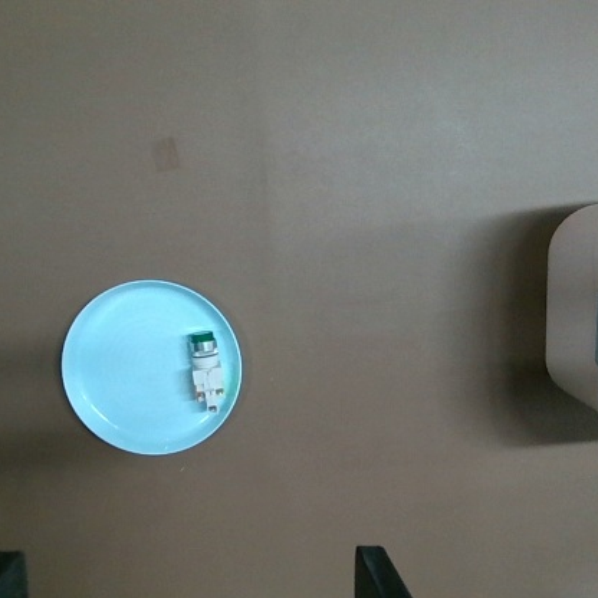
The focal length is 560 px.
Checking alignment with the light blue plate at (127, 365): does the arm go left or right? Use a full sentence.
To grasp the light blue plate, the jaws have to slide left.

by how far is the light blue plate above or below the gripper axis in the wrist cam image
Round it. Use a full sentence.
Looking through the wrist camera, the vertical separation between the gripper's forward line and the light blue plate is 0.01 m up.

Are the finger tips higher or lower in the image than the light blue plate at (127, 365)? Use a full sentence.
The finger tips are lower in the image.

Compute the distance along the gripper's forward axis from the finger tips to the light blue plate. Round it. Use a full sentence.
The approach depth from the fingertips to the light blue plate is about 0.42 m.

